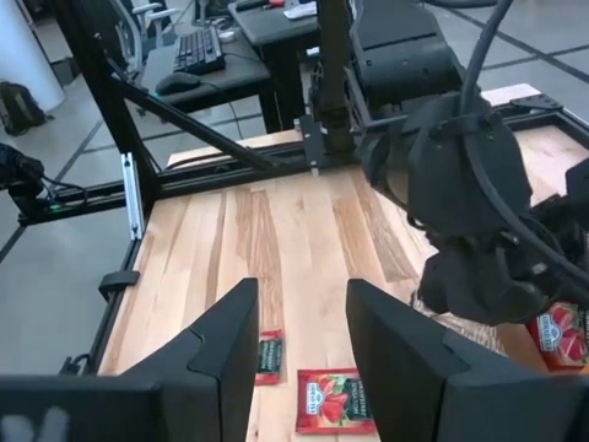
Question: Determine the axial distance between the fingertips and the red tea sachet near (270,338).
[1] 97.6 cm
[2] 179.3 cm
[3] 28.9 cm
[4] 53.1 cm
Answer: [3] 28.9 cm

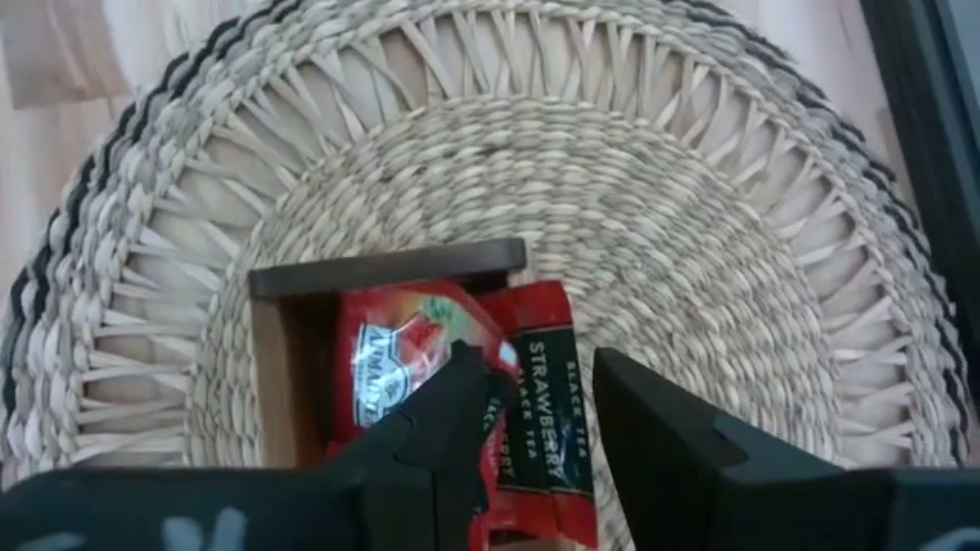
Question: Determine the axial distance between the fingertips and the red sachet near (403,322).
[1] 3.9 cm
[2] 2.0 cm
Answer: [2] 2.0 cm

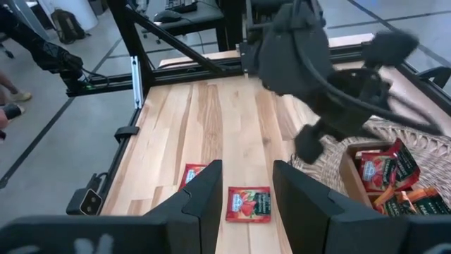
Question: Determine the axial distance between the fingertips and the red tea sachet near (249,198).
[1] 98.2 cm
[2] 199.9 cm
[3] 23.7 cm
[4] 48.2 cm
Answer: [3] 23.7 cm

